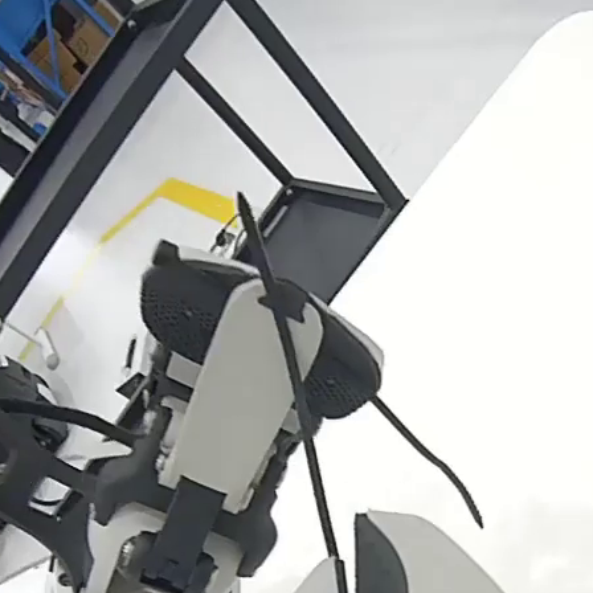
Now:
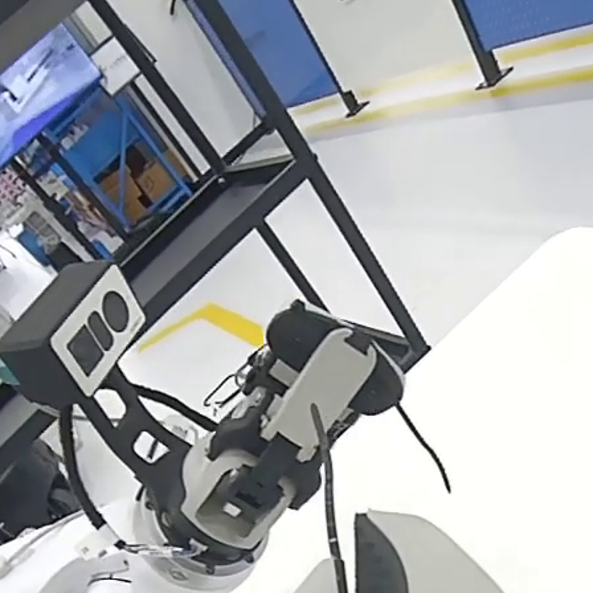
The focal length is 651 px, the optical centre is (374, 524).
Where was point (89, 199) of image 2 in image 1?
[21, 76]
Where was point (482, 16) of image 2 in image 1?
out of view
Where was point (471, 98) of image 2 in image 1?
out of view
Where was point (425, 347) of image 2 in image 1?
[401, 201]
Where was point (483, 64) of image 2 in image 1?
out of view
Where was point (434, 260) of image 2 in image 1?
[412, 92]
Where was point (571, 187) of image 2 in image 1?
out of view
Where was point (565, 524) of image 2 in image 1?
out of view
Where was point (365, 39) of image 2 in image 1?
out of view
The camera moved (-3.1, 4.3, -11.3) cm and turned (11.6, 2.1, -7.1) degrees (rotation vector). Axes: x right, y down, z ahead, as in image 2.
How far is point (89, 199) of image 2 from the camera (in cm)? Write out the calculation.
In image 1: (21, 76)
Lens distortion: too large to triangulate
Depth ~ 327.7 cm
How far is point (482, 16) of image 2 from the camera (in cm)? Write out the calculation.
In image 1: out of view, so can't triangulate
Depth ~ 288.7 cm
